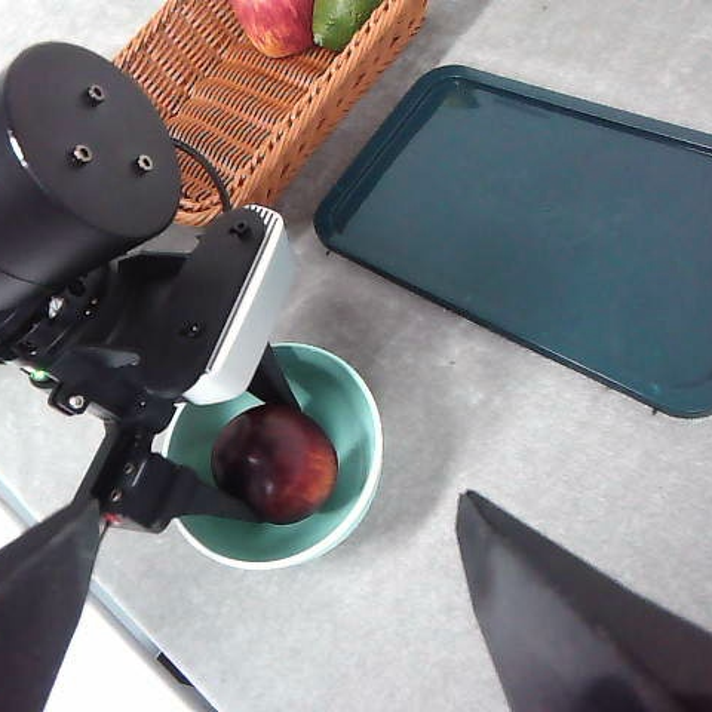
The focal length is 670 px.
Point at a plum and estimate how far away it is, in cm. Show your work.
Location: (273, 456)
Endpoints: (227, 425), (327, 497)
Size in pixels = √((327 − 227)² + (497 − 425)²) = 123 px
True size ≈ 5.7 cm
Depth = focal length × true size ÷ size in pixels = 670 × 5.7 ÷ 123 = 31.0 cm
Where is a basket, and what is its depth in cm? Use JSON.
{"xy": [257, 111], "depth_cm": 51.5}
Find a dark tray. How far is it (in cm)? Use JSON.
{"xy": [573, 223], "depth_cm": 39.2}
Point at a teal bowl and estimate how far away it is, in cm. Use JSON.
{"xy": [333, 393], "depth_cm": 33.7}
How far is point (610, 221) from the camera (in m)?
0.385
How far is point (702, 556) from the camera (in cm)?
30.3
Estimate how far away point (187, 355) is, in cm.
21.6
